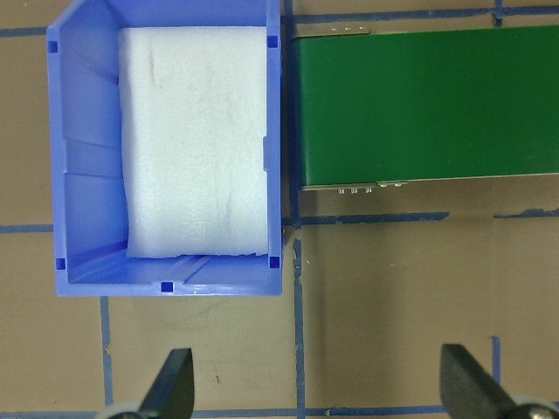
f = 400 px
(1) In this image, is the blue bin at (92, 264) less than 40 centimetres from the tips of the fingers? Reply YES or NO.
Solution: YES.
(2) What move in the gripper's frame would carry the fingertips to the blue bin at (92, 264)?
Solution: Left: 20.1 centimetres, then down: 2.2 centimetres, then forward: 23.6 centimetres.
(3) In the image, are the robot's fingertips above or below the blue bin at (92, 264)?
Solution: Below.
